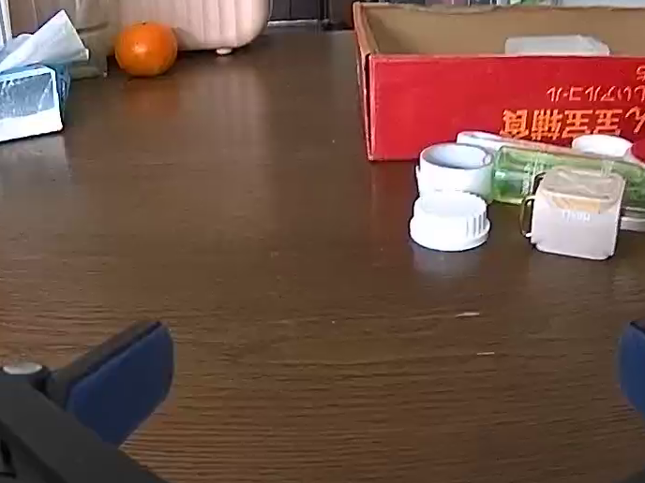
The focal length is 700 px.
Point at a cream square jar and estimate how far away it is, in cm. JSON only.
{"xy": [577, 219], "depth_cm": 32.4}
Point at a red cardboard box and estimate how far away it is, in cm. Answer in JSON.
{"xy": [553, 95], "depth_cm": 43.8}
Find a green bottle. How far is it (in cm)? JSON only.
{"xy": [515, 173], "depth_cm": 37.7}
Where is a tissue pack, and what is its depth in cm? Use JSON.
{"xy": [5, 100], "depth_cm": 47.5}
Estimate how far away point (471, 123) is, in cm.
44.0
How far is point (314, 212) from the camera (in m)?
0.379
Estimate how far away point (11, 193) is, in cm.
39.7
